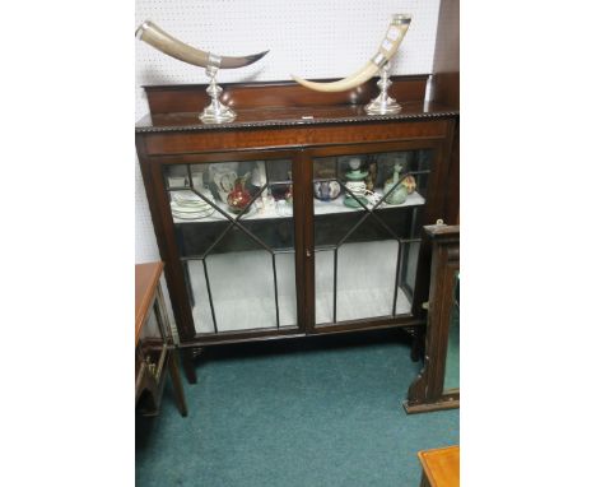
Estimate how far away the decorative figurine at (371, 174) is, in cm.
142.5
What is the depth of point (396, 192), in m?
1.447
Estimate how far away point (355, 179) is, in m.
1.418
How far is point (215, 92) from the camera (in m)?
1.281
